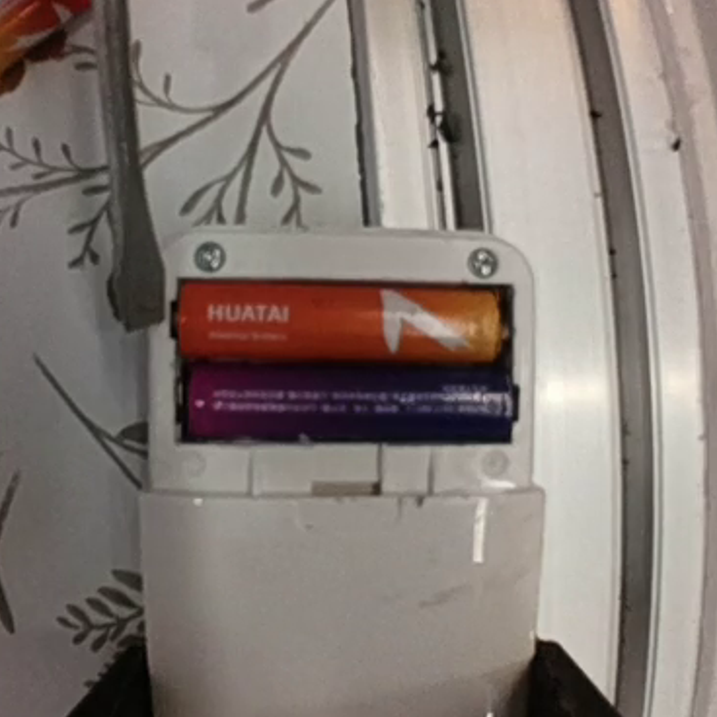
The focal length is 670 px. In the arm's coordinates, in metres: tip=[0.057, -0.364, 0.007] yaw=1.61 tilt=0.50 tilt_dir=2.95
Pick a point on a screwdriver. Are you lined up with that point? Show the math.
Screwdriver: at (143, 306)
Going straight down, the gripper lands at: (341, 678)
Error right in the picture ≈ -0.027 m
Error up in the picture ≈ 0.056 m
Picture right, in the arm's axes = (cos(yaw), sin(yaw)) = (cos(1.61), sin(1.61)) = (-0.039, 0.999)
Picture up, in the arm's axes = (-sin(yaw), cos(yaw)) = (-0.999, -0.039)
Move = error right * picture right + error up * picture up = -0.027 * (-0.039, 0.999) + 0.056 * (-0.999, -0.039) = (-0.055, -0.029) m
Target = tip + move = (0.057, -0.364) + (-0.055, -0.029) = (0.002, -0.393) m
Distance to move = sqrt((-0.055)^2 + (-0.029)^2) = 0.062 m
Lined up (within 0.02 m)? 0.062 >= 0.02, so no
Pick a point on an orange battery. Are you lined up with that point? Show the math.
Orange battery: at (230, 320)
Going straight down, the gripper lands at: (341, 678)
Error right in the picture ≈ -0.015 m
Error up in the picture ≈ 0.055 m
Picture right, in the arm's axes = (cos(yaw), sin(yaw)) = (cos(1.61), sin(1.61)) = (-0.039, 0.999)
Picture up, in the arm's axes = (-sin(yaw), cos(yaw)) = (-0.999, -0.039)
Move = error right * picture right + error up * picture up = -0.015 * (-0.039, 0.999) + 0.055 * (-0.999, -0.039) = (-0.054, -0.017) m
Target = tip + move = (0.057, -0.364) + (-0.054, -0.017) = (0.003, -0.381) m
Distance to move = sqrt((-0.054)^2 + (-0.017)^2) = 0.057 m
Lined up (within 0.02 m)? 0.057 >= 0.02, so no
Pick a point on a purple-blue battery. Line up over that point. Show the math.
Purple-blue battery: at (234, 400)
Going straight down, the gripper lands at: (341, 678)
Error right in the picture ≈ -0.014 m
Error up in the picture ≈ 0.045 m
Picture right, in the arm's axes = (cos(yaw), sin(yaw)) = (cos(1.61), sin(1.61)) = (-0.039, 0.999)
Picture up, in the arm's axes = (-sin(yaw), cos(yaw)) = (-0.999, -0.039)
Move = error right * picture right + error up * picture up = -0.014 * (-0.039, 0.999) + 0.045 * (-0.999, -0.039) = (-0.044, -0.016) m
Target = tip + move = (0.057, -0.364) + (-0.044, -0.016) = (0.013, -0.380) m
Distance to move = sqrt((-0.044)^2 + (-0.016)^2) = 0.047 m
Lined up to begin with (within 0.02 m)? 0.047 >= 0.02, so no
